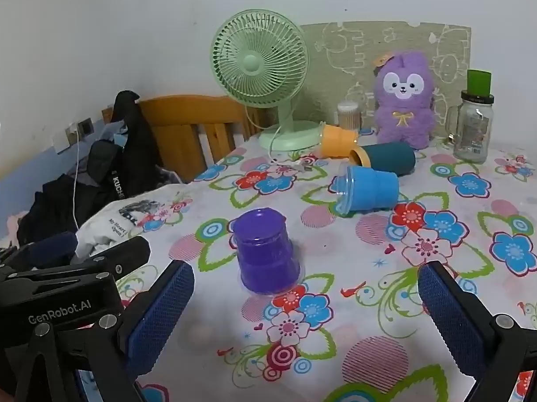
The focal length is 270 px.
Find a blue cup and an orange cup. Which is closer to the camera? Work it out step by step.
Blue cup: pixel (362, 187), depth ≈ 35.9 cm
Orange cup: pixel (338, 141), depth ≈ 53.1 cm
Depths: 35.9 < 53.1
Closer to the camera: blue cup
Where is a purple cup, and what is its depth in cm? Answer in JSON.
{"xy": [269, 268], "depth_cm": 26.4}
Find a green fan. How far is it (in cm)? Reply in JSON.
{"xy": [259, 50], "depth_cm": 48.2}
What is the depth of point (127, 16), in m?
0.791
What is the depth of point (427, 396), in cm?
15.8
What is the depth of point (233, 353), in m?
0.219
